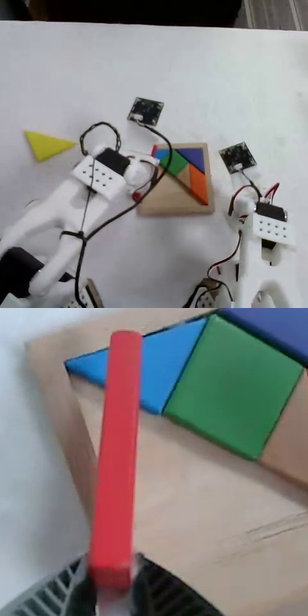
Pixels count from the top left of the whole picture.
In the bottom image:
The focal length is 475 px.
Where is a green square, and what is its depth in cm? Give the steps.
Pixel: (234, 385)
Endpoints: (208, 438), (258, 340)
Size in pixels = sqrt((258 - 208)^2 + (438 - 340)^2) = 110 px
Real size: about 3.2 cm
Depth = focal length * real size / size in pixels = 475 * 3.2 / 110 = 13.8 cm
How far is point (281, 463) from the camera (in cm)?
14.8
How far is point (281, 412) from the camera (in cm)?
14.6
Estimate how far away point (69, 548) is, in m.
0.153
